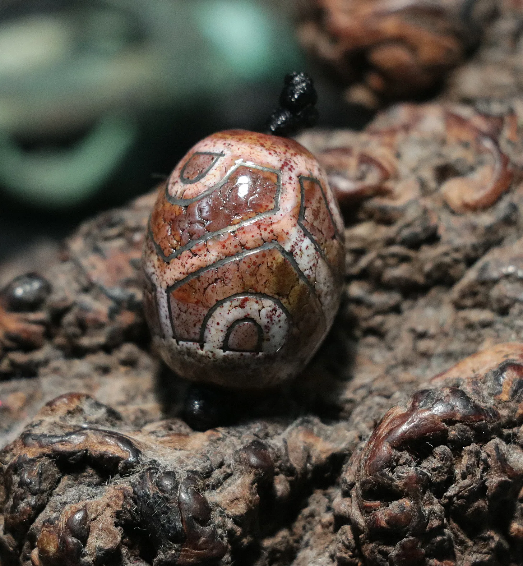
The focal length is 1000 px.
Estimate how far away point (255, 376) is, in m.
0.079
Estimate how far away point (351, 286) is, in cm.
9.4
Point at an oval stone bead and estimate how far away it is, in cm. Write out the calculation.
Pixel: (244, 261)
Edges: (228, 386), (257, 134)
Span in the image = √((257 − 228)² + (386 − 134)²) = 254 px
True span ≈ 1.9 cm
Distance from the camera = focal length × true span / span in the image = 1000 × 1.9 / 254 = 7.5 cm
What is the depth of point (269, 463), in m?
0.077
